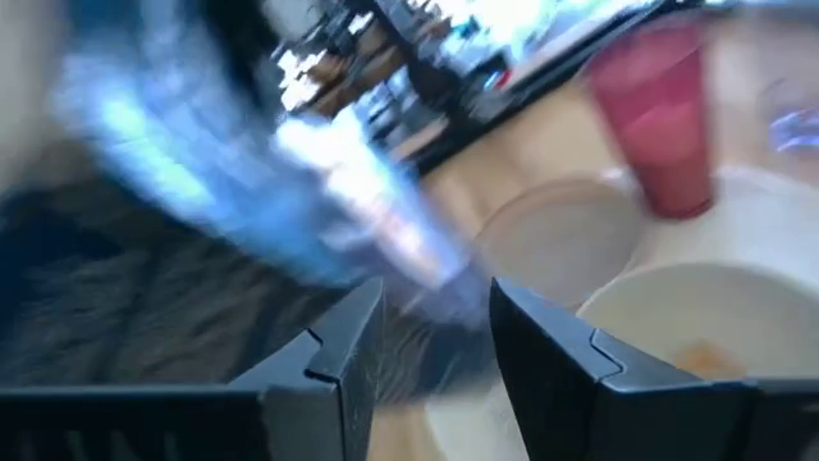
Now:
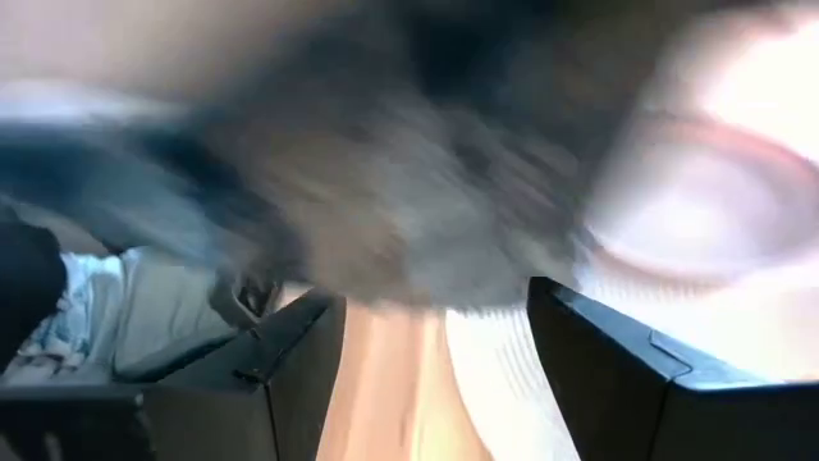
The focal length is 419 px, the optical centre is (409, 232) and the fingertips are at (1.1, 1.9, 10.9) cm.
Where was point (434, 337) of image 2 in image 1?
[420, 432]
